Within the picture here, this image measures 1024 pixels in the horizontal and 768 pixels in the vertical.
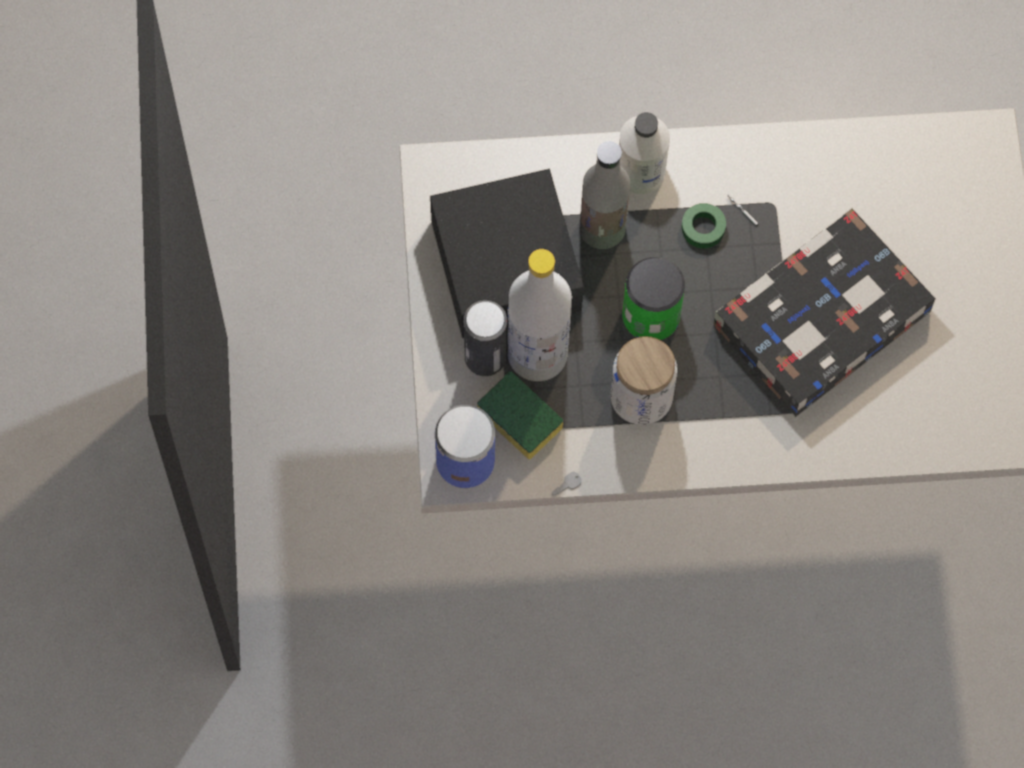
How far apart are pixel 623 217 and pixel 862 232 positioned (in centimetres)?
30.8

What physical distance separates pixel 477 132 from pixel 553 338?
105.4cm

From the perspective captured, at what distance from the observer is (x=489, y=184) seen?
383.4 cm

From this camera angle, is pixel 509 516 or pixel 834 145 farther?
pixel 509 516

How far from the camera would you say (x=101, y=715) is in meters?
4.36

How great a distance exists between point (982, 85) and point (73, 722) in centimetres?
171.3

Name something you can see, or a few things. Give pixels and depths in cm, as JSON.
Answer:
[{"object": "can", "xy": [653, 298], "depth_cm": 374.9}]

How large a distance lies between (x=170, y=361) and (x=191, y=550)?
0.43 m

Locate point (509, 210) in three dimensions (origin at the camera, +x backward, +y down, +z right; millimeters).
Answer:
(-3821, -220, -3)

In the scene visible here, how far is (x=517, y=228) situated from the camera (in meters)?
3.81

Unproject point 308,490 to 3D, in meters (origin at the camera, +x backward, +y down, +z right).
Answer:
(-4.484, 0.158, -0.303)

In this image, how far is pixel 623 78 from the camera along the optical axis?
4727mm

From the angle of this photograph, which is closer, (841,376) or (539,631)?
(841,376)

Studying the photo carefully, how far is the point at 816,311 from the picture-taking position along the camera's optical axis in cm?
381.3

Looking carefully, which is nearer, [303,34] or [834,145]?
[834,145]

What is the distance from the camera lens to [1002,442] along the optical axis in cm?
380.5

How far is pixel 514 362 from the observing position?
3806 mm

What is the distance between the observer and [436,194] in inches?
150.72
